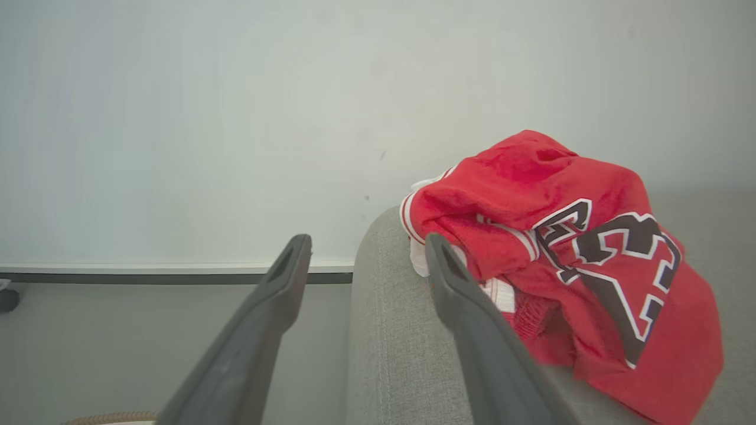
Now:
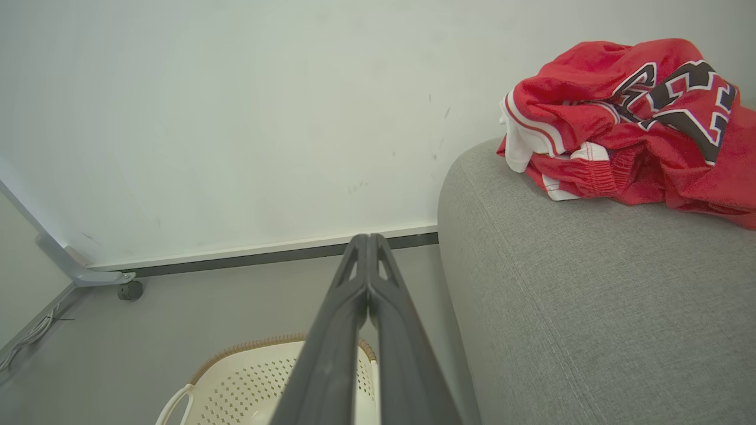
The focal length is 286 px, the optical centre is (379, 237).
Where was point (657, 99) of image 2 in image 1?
[584, 249]
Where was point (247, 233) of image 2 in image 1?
[143, 250]
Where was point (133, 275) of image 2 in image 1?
[8, 282]
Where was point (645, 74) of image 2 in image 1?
[575, 214]
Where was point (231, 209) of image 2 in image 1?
[123, 222]
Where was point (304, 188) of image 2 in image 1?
[213, 210]
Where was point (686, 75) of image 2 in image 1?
[625, 232]
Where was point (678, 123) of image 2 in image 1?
[603, 296]
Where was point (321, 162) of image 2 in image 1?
[233, 185]
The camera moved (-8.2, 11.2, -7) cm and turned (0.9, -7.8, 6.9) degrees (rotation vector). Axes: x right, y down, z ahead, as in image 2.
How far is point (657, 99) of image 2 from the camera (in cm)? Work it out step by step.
Same point in image 1: (584, 249)
Lens distortion: too large to triangulate
Depth by eye: about 23.5 cm
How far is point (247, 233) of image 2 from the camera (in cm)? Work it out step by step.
Same point in image 1: (143, 250)
Lens distortion: small
Corrected for the turn = (143, 250) rotated by (-0.9, 7.8, -6.9) degrees = (205, 277)
Parallax in y = 277 - 233 = 44 px
Pixels from centre = 277 - 237 = 40 px
Depth = (focal length * move down - pixels from centre * move ahead) / parallax = (286 * 11.2 - 40 * (-7)) / 44 = (3203.2 - (-280)) / 44 = 3483.2 / 44 = 79.2 cm
